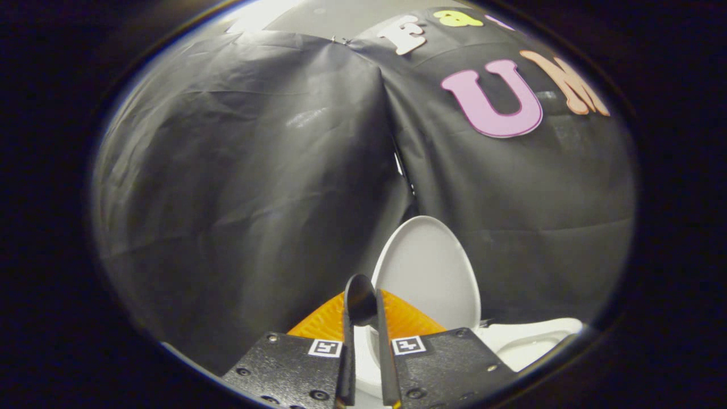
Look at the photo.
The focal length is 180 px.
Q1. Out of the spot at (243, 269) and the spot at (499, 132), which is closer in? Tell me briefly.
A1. Looks like the spot at (243, 269).

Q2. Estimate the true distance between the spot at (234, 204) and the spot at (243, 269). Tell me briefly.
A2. It comes to 0.148 metres.

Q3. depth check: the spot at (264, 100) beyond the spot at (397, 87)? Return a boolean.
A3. False

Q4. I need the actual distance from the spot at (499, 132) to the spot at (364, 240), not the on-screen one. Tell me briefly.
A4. About 0.523 metres.

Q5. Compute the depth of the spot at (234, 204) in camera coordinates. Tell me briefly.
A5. Around 0.290 metres.

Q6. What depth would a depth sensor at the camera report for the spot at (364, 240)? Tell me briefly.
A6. Approximately 0.452 metres.

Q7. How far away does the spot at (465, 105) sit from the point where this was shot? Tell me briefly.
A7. Around 0.429 metres.

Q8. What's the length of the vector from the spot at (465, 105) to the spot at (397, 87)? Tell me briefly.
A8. ~0.294 metres

